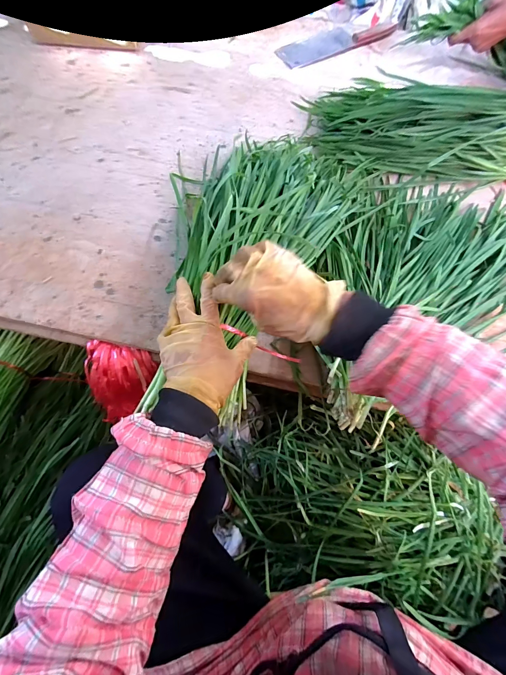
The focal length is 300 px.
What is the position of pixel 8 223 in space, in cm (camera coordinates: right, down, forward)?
(-40.1, -18.7, 49.8)

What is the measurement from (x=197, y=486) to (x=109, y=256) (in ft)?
1.25

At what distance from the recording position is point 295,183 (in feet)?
1.47

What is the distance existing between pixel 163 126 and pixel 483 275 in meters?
0.63

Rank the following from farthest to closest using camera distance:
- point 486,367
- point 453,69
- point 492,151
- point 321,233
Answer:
point 453,69 > point 492,151 > point 321,233 > point 486,367

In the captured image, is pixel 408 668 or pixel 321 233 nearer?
pixel 408 668

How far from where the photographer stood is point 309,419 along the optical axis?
0.59 meters

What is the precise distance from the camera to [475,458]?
24.6cm

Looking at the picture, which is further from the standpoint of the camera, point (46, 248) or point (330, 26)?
point (330, 26)

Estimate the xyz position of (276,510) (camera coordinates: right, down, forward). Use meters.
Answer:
(0.042, 0.312, 0.549)

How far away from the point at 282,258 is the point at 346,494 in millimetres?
397

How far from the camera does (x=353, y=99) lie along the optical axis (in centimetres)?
59.4

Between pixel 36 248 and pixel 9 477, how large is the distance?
0.38 meters

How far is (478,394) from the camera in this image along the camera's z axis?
0.22 metres

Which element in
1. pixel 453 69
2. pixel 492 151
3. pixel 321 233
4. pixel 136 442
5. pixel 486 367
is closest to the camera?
pixel 486 367

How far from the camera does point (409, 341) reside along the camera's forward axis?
24.3 cm

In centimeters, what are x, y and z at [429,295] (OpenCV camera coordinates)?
(24.9, -5.9, 43.0)

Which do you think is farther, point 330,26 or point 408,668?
point 330,26

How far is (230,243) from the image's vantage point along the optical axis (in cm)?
38.8

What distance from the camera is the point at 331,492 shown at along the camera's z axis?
0.50m

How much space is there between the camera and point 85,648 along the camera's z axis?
20.4 centimetres

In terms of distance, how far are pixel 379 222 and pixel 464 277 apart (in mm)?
157

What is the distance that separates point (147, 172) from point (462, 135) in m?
0.55
